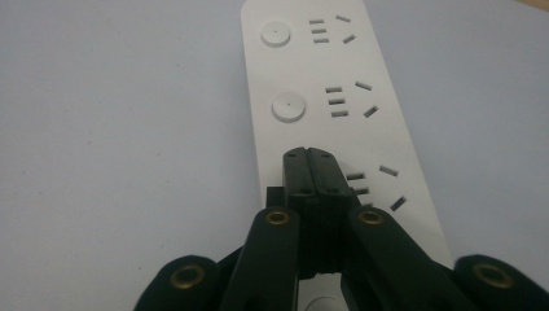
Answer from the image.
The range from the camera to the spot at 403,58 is 178 millimeters.
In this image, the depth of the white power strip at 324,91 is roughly 128 millimeters.
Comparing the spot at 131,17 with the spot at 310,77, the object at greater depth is the spot at 131,17.
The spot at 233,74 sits 168 millimeters from the camera.
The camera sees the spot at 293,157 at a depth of 91 millimeters.
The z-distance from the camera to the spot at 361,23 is 144 millimeters.
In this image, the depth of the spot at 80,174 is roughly 143 millimeters.
